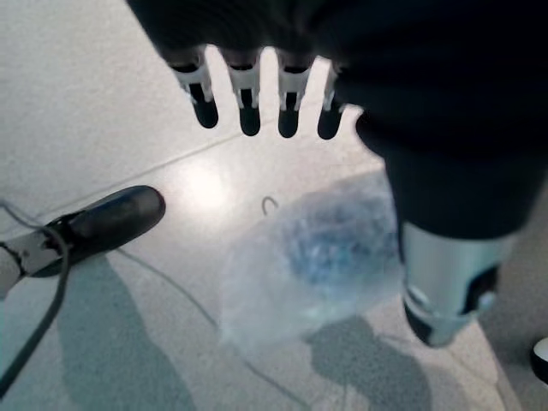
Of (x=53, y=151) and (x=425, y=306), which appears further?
(x=53, y=151)

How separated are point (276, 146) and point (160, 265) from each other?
0.267 meters

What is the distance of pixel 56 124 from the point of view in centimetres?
43.0

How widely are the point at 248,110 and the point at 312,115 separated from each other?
327mm

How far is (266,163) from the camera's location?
453mm

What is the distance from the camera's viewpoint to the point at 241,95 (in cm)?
16.7

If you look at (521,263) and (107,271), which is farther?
(521,263)

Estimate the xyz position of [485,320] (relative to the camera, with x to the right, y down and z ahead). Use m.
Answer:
(0.349, 0.170, 0.455)

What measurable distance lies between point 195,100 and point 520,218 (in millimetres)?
150

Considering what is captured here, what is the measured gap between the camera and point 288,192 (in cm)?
44.7

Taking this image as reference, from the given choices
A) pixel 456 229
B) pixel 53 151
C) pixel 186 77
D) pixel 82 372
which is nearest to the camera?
pixel 456 229

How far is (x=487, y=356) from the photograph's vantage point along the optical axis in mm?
446

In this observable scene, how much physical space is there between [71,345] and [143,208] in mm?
211

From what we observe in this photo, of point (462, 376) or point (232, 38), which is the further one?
point (462, 376)

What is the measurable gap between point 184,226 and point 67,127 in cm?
24.8

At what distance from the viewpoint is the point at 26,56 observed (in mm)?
444

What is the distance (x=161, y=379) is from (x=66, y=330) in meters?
0.150

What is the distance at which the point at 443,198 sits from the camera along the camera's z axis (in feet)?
0.213

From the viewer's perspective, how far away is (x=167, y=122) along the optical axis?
45.2cm

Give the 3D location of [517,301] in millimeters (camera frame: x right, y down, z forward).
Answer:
(414, 142, 467)

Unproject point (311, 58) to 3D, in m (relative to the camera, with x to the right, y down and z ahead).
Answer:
(0.013, -0.068, 0.113)

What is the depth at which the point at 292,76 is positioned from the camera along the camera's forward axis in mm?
143

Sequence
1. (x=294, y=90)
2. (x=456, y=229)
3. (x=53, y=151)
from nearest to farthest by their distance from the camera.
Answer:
(x=456, y=229) < (x=294, y=90) < (x=53, y=151)
